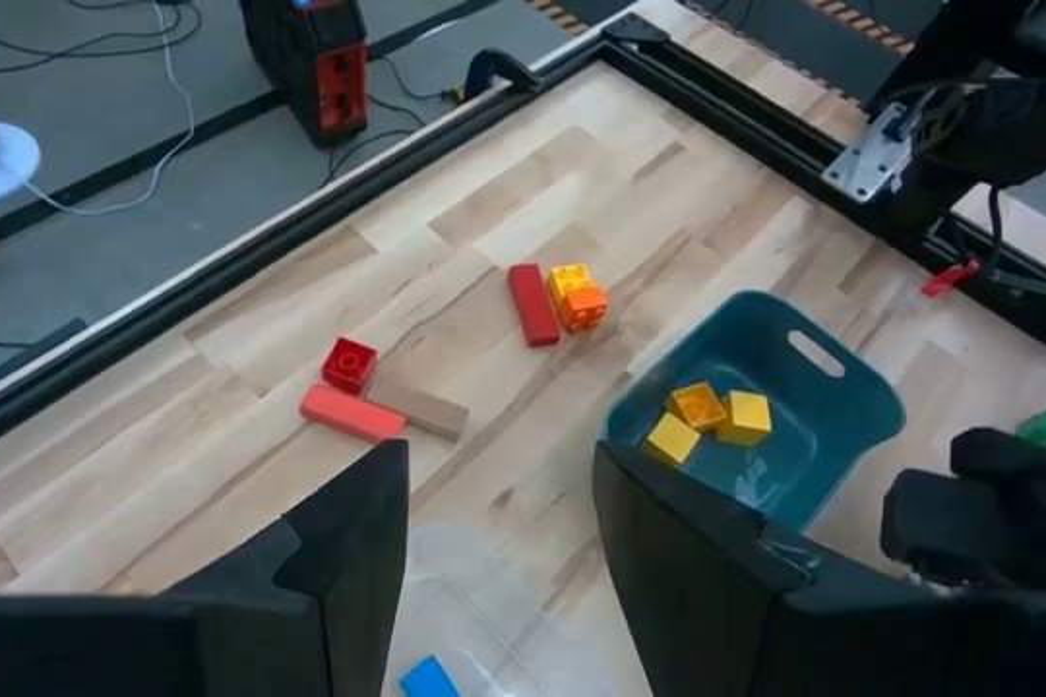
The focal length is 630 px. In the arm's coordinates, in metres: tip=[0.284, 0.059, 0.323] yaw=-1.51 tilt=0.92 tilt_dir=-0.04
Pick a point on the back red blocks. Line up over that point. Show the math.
Back red blocks: at (349, 388)
Spot straight below the gripper: (393, 671)
Gap right in the image: about -0.042 m
Gap up in the image: about 0.191 m
Image right, in the arm's axes = (cos(yaw), sin(yaw)) = (cos(-1.51), sin(-1.51)) = (0.061, -0.998)
Image up, in the arm's axes = (-sin(yaw), cos(yaw)) = (0.998, 0.061)
Move = gap right * image right + gap up * image up = -0.042 * (0.061, -0.998) + 0.191 * (0.998, 0.061) = (0.188, 0.054) m
Goal = tip + move = (0.284, 0.059) + (0.188, 0.054) = (0.472, 0.113) m
Length of the move = sqrt(0.188^2 + 0.054^2) = 0.196 m
Lined up before the move (within 0.02 m)? 0.196 >= 0.02, so no
